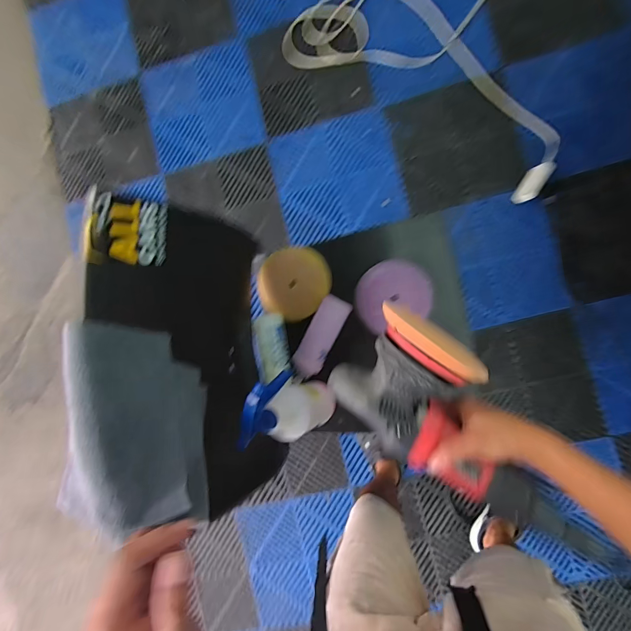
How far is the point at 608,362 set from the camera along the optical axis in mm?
1022

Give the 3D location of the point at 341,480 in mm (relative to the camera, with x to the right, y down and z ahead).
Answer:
(81, 525, 1106)

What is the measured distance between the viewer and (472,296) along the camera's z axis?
1.05 m

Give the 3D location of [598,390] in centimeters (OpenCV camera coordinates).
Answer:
(84.7, 22.5, 103.8)

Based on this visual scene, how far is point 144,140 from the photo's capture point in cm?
124.1

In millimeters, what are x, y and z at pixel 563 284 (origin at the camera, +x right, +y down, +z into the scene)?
(770, -97, 1076)

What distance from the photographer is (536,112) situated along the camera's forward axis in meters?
1.14

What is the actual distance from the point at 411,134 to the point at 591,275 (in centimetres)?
69.9

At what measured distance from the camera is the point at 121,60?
3.999 ft

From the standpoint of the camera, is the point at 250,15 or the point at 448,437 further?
the point at 250,15

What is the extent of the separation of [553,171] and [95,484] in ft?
4.20

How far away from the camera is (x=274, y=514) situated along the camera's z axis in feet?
3.74

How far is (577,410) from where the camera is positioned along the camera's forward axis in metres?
1.08

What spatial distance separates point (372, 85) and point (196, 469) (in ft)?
4.00

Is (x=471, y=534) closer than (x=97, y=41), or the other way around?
(x=471, y=534)

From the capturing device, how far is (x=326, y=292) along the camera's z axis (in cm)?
70.0

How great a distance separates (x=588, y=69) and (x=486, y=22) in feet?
1.14

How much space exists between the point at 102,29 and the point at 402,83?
3.525 ft

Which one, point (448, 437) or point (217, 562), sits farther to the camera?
point (217, 562)

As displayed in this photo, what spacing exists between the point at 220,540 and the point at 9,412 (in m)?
0.94

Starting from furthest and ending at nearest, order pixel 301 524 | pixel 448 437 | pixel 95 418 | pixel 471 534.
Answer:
pixel 301 524
pixel 471 534
pixel 448 437
pixel 95 418

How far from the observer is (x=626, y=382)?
1005 millimetres

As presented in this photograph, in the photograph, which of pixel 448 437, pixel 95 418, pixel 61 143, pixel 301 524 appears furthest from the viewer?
pixel 61 143
